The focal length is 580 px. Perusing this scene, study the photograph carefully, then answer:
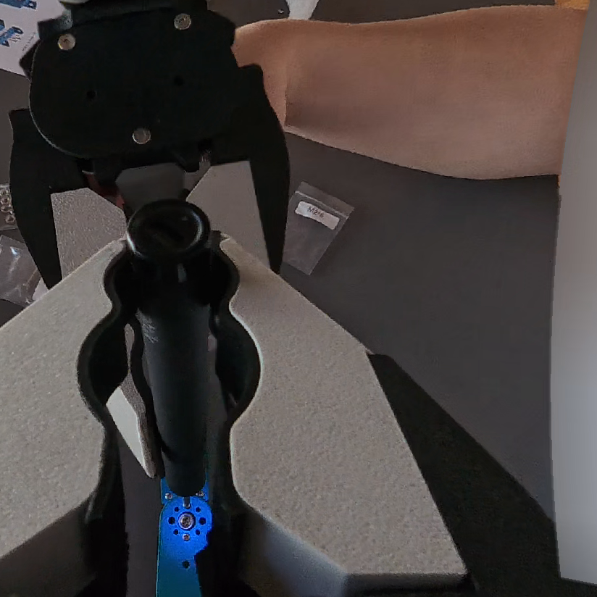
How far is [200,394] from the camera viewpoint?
16.1 cm

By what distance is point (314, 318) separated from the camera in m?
0.11

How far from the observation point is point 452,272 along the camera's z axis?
0.41 meters

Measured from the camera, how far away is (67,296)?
103 mm

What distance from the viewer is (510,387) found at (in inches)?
15.06

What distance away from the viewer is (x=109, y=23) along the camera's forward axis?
7.49 inches

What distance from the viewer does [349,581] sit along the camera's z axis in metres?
0.07

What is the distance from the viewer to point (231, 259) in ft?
0.40

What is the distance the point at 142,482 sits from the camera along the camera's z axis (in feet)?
1.08
